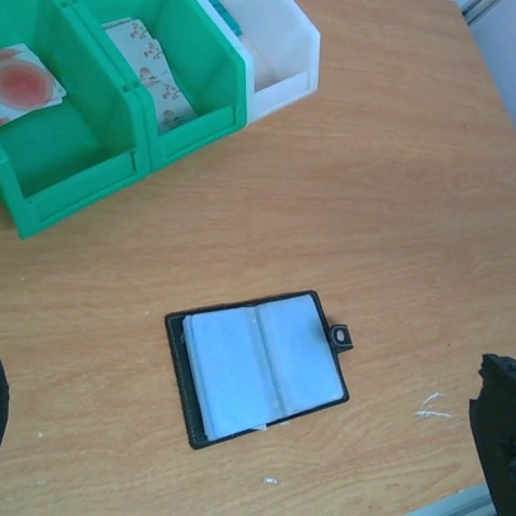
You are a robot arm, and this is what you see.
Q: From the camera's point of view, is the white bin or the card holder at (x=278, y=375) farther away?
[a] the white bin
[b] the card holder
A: a
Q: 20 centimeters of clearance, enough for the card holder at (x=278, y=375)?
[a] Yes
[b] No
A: a
